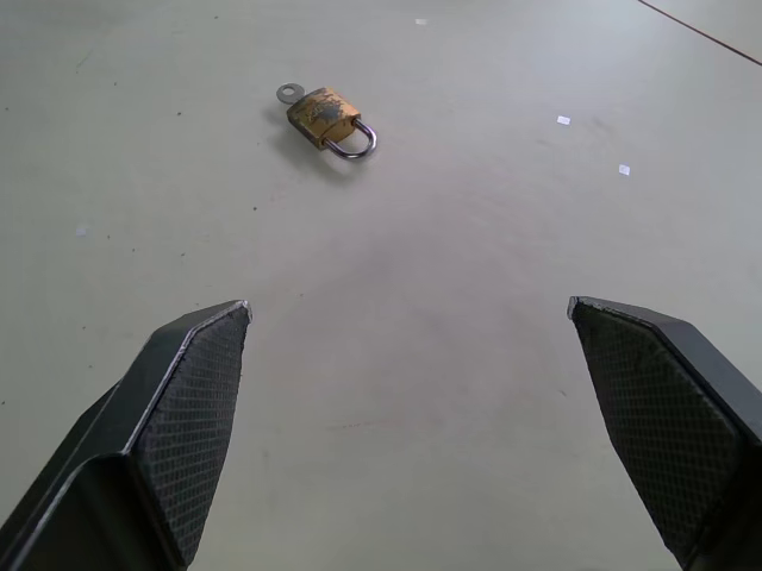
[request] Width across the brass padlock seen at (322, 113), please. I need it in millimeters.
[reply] 23 mm
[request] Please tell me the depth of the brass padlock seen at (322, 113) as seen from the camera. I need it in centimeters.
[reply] 20.0 cm
